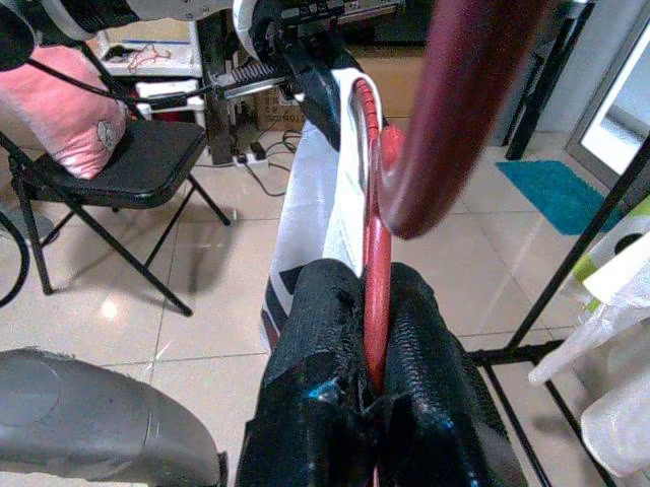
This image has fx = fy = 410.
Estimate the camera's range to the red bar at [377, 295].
7 centimeters
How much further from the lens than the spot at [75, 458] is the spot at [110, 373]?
5 centimeters
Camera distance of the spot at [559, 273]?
83 centimeters
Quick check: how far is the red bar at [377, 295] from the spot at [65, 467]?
36 centimeters
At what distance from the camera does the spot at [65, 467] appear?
32 centimeters
